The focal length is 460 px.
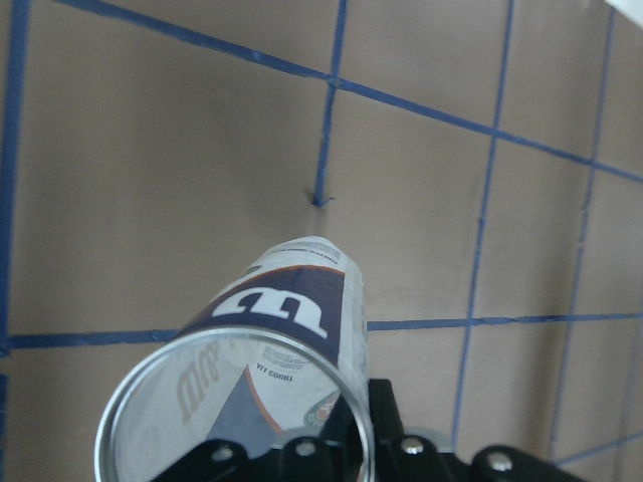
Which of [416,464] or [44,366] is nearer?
[416,464]

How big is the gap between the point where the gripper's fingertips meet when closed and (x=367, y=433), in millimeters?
29

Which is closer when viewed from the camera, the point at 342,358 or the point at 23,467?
the point at 342,358

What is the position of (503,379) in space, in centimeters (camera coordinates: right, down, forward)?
(24.6, 19.3, 64.3)

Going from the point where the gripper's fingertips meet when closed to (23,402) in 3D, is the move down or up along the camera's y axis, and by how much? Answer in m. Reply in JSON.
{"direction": "down", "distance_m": 0.058}

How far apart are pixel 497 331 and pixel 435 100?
1.044ft

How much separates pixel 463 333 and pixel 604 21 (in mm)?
498

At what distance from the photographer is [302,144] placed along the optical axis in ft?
1.400

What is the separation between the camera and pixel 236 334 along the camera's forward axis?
14.4cm

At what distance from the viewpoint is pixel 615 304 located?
0.791 meters

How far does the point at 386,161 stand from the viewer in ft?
1.581

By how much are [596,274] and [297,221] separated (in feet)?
1.838

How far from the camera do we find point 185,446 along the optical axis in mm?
180

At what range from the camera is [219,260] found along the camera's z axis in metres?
0.397

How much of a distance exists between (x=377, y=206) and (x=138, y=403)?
0.354 meters

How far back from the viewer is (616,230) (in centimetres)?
76.2

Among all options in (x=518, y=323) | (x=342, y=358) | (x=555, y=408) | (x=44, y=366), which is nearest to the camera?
(x=342, y=358)

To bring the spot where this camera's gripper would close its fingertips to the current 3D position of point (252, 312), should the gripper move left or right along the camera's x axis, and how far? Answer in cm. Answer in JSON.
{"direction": "left", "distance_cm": 3.6}

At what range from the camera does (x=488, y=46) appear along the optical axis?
544 millimetres

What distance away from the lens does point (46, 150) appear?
31.9 centimetres

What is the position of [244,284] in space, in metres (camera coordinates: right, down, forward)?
(-0.031, 0.017, 0.179)

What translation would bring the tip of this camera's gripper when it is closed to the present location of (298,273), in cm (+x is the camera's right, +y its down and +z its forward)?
(-2.3, -4.5, 3.3)

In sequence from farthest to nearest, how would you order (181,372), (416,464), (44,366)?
(44,366) > (181,372) > (416,464)

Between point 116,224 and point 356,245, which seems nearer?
point 116,224

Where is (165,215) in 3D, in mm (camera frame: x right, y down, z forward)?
(-127, -20, 368)

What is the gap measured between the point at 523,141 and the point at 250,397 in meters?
0.526
